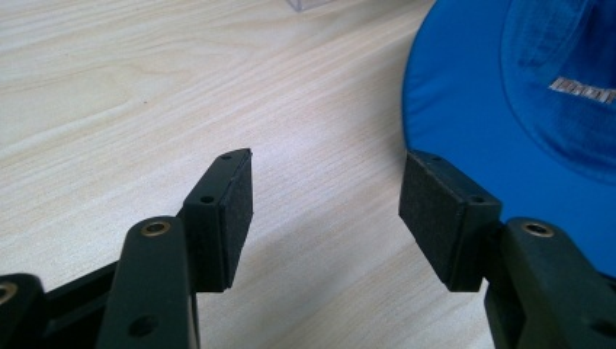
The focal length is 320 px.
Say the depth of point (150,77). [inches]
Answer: Approx. 6.2 in
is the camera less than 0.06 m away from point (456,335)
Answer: No
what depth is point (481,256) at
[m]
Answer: Approx. 0.073 m
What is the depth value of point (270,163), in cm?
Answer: Approx. 13.8 cm
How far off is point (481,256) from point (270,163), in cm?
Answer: Approx. 9.0 cm
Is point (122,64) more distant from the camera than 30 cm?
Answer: No
